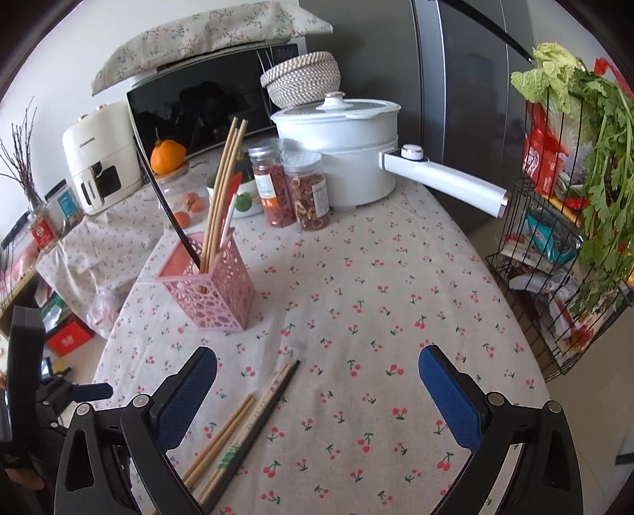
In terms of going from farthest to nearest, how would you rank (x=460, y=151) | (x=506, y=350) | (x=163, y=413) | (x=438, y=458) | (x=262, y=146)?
(x=460, y=151)
(x=262, y=146)
(x=506, y=350)
(x=438, y=458)
(x=163, y=413)

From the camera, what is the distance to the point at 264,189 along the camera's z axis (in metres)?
0.362

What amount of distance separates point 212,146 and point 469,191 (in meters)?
0.576

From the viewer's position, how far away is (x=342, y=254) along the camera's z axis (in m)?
0.347

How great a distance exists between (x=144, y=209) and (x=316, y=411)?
0.663 metres

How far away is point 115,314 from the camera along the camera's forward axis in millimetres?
521

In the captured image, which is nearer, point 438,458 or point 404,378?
point 438,458

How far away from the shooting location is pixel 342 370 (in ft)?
0.751

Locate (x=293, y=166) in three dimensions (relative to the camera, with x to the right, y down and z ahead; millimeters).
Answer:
(-35, -157, 314)

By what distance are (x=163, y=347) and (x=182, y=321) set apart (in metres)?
0.047

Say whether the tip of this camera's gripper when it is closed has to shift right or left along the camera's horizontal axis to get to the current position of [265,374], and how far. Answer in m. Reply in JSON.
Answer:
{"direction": "left", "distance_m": 0.056}

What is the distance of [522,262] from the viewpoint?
13.11 inches

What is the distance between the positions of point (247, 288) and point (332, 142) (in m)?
0.242

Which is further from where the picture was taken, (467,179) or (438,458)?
(467,179)

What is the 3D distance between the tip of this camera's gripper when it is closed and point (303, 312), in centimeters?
15.8

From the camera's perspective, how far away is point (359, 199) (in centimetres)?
40.1

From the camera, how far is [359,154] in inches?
13.29

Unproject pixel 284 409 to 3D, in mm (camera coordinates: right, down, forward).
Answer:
(-33, 123, 206)

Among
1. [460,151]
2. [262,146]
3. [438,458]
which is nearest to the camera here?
[438,458]

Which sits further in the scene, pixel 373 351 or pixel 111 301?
pixel 111 301

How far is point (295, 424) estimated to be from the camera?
0.193 meters

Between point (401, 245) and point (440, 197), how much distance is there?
375 mm

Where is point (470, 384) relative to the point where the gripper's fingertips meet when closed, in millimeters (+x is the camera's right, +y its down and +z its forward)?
(56, 3, -56)

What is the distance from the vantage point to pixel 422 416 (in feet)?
0.592

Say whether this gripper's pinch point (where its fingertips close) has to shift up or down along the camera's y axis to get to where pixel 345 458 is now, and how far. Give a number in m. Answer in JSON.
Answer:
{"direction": "down", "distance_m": 0.116}

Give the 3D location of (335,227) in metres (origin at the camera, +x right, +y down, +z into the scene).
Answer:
(0.026, -0.085, 0.395)

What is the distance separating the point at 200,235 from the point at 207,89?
44.7 centimetres
